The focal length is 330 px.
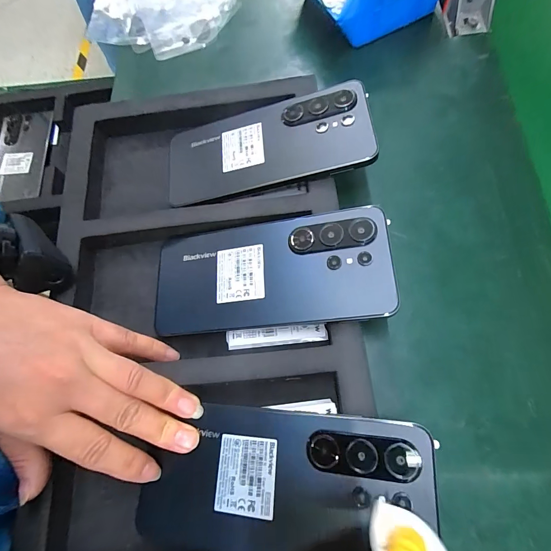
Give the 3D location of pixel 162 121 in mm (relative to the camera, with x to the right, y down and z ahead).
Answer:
(-103, -140, 300)

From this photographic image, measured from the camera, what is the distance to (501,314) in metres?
0.23

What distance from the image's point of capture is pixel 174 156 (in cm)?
29.2

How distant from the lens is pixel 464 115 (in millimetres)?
307

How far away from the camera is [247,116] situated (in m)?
0.28

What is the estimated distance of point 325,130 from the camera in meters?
0.26

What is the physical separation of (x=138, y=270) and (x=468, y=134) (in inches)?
12.34

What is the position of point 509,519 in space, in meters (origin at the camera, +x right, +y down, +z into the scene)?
(0.143, 0.149, 0.200)

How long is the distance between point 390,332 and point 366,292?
0.164ft

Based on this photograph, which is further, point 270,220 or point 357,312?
point 270,220

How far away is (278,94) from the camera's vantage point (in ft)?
0.94

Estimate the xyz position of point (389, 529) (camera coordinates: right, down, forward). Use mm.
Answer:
(55, 123, 158)

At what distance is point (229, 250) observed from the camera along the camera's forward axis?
0.791 ft

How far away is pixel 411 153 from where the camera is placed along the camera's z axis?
0.958ft

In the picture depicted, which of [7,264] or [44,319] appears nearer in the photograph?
[44,319]

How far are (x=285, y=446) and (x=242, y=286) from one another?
104 mm

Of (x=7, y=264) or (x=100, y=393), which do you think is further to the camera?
(x=7, y=264)

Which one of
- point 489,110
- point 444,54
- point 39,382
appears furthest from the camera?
point 444,54

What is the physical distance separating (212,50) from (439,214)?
11.65 inches

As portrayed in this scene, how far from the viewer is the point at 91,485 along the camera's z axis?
211mm

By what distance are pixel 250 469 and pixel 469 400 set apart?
0.15m

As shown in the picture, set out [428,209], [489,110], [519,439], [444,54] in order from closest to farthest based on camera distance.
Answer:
[519,439] → [428,209] → [489,110] → [444,54]
